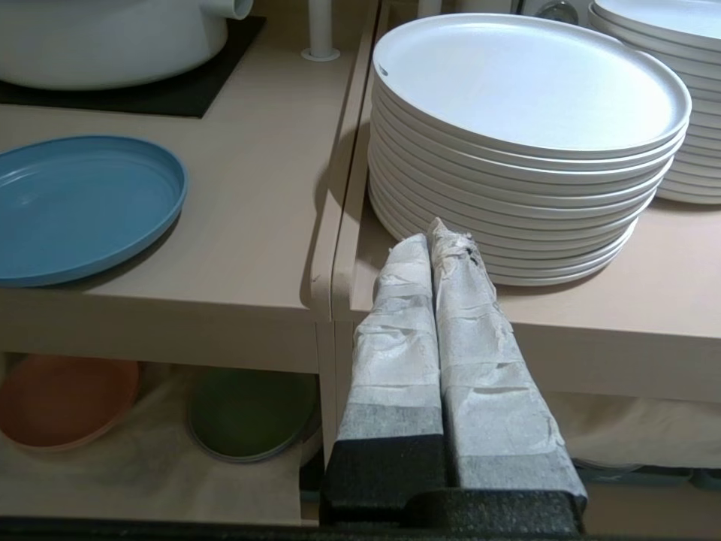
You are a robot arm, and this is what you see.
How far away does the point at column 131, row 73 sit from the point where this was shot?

About 56.6 centimetres.

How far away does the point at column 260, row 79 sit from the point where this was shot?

About 58.7 centimetres.

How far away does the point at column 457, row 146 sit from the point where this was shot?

About 27.9 centimetres.

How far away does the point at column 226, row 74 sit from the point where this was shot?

About 59.3 centimetres.

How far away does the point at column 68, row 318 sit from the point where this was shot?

About 36.4 centimetres.

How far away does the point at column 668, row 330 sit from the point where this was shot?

About 32.3 centimetres.

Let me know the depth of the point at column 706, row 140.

About 37.7 centimetres.

